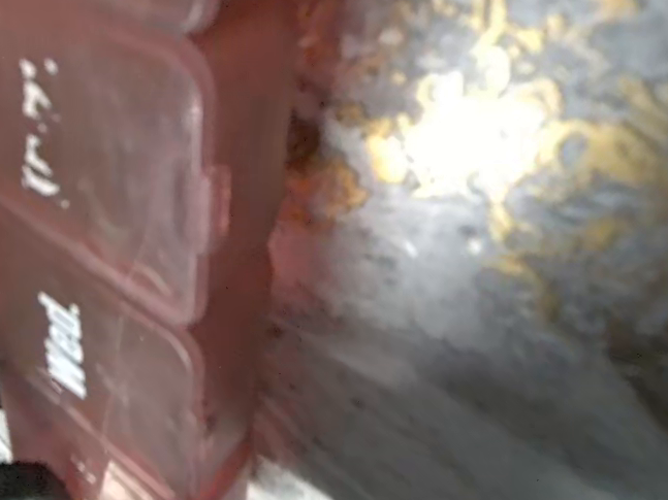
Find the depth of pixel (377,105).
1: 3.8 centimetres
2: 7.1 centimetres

2

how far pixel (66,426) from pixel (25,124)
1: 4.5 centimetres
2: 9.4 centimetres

1

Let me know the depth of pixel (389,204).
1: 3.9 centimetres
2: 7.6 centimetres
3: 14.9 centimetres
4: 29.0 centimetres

2

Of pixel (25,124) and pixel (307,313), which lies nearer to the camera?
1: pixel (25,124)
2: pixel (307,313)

1

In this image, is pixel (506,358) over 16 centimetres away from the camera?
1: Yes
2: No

2

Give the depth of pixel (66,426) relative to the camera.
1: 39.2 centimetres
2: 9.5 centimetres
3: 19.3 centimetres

2

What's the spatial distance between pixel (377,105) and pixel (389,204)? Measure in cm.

1.0 centimetres

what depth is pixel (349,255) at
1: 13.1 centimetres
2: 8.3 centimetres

2

